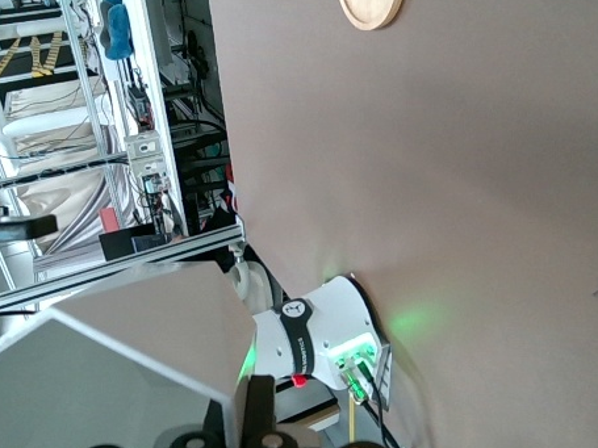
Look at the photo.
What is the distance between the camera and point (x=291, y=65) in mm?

879 millimeters.

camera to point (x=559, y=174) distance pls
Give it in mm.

442 millimeters.

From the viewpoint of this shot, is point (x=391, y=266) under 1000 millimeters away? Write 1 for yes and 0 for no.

1

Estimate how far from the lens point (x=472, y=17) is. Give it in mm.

481 millimeters.

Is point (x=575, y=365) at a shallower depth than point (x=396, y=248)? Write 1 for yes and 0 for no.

1

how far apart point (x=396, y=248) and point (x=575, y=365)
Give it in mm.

287 millimeters.

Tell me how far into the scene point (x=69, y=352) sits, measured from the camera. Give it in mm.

155 millimeters.

